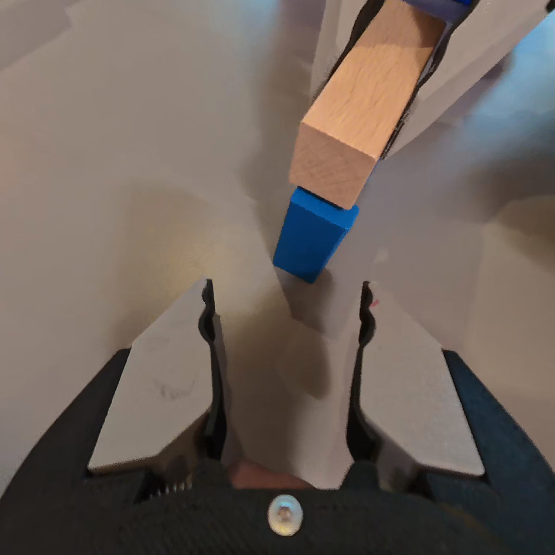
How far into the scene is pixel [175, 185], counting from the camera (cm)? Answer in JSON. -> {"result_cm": 20.2}
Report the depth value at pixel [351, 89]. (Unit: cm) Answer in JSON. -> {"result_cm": 11.6}
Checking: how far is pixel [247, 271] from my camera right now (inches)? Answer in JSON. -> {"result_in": 7.3}
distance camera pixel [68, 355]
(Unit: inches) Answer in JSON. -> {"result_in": 6.0}
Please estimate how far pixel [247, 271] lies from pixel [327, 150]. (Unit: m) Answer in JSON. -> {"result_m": 0.092}
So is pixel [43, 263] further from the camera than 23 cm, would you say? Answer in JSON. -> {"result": false}
